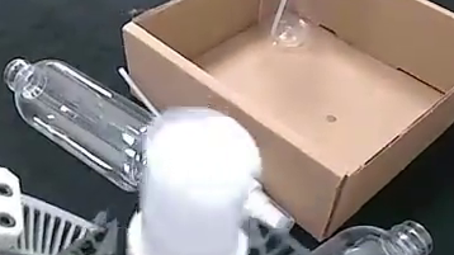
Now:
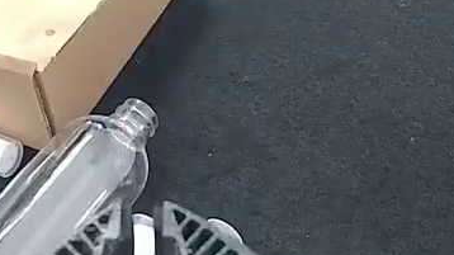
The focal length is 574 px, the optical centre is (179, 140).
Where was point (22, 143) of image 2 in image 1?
[294, 220]
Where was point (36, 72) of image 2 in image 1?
[345, 176]
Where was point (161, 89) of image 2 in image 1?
[428, 209]
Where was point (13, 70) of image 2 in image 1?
[326, 168]
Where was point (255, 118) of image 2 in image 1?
out of view
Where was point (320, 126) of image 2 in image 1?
out of view
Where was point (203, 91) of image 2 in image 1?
out of view
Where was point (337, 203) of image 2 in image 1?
out of view
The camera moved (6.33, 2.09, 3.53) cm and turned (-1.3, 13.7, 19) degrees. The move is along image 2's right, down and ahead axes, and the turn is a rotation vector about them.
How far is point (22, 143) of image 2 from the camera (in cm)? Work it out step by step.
In image 1: (294, 220)
Lens distortion: small
With the camera's turn undone = (294, 220) rotated by (1.3, -13.7, -19) degrees = (175, 187)
Shift in x = 175 − 22 = 153 px
Pixels from centre = 175 − 179 = -4 px
Depth = (focal length × move right − pixels from centre × move ahead) / shift = (574 × 6.33 − (-4) × 3.53) / 153 = (3633.42 − (-14.12)) / 153 = 3647.54 / 153 = 23.8 cm
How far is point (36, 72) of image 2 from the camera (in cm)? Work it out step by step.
In image 1: (345, 176)
Lens distortion: small
With the camera's turn undone = (345, 176) rotated by (1.3, -13.7, -19) degrees = (206, 130)
Shift in x = 206 − 36 = 170 px
Pixels from centre = 206 − 179 = 27 px
Depth = (focal length × move right − pixels from centre × move ahead) / shift = (574 × 6.33 − 27 × 3.53) / 170 = (3633.42 − 95.31) / 170 = 3538.11 / 170 = 20.8 cm
